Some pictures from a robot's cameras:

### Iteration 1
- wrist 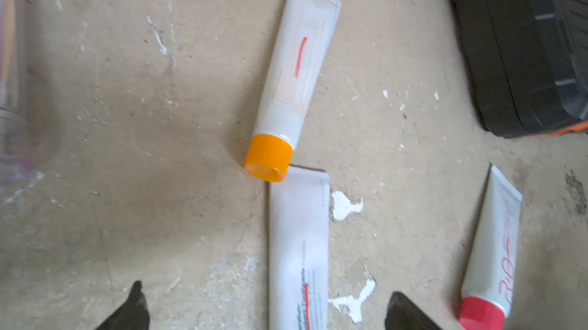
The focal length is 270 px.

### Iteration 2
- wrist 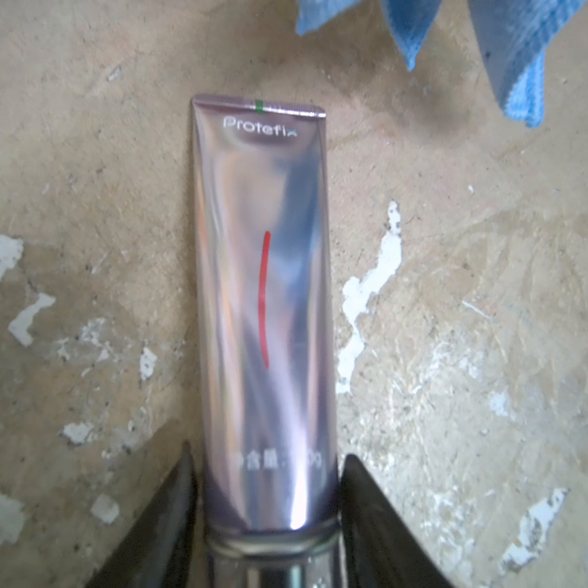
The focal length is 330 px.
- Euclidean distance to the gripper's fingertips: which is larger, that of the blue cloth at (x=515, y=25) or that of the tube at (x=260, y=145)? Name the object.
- The blue cloth
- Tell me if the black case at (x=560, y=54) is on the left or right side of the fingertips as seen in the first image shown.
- Right
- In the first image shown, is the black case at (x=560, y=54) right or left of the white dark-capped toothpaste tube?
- Right
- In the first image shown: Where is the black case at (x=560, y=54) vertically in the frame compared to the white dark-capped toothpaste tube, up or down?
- Up
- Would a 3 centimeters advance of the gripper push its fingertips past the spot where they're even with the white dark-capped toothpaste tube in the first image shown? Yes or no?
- No
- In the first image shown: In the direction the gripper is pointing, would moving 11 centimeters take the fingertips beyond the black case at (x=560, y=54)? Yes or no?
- No
